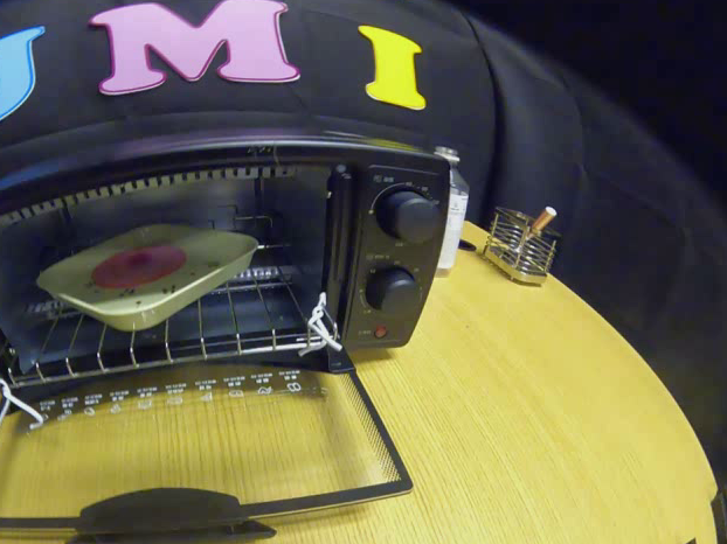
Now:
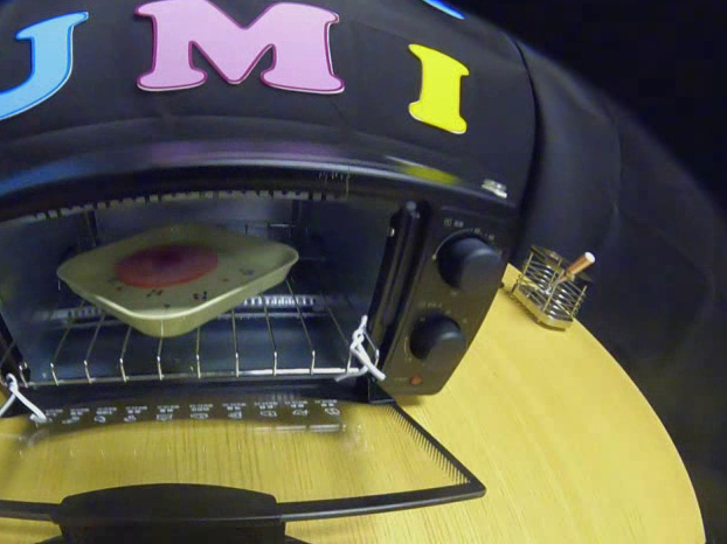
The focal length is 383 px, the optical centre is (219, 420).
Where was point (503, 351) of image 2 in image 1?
[476, 307]
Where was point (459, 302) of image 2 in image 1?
[406, 252]
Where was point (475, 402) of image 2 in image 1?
[449, 355]
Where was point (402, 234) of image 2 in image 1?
[338, 194]
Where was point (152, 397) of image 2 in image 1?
[132, 381]
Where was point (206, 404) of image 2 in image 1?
[180, 384]
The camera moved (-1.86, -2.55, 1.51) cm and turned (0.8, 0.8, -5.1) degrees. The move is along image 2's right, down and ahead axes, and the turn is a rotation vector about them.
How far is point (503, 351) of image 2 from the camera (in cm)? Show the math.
In image 1: (476, 307)
Lens distortion: too large to triangulate
Depth by eye ≈ 33.4 cm
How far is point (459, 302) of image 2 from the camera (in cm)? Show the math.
In image 1: (406, 252)
Lens distortion: too large to triangulate
Depth by eye ≈ 19.1 cm
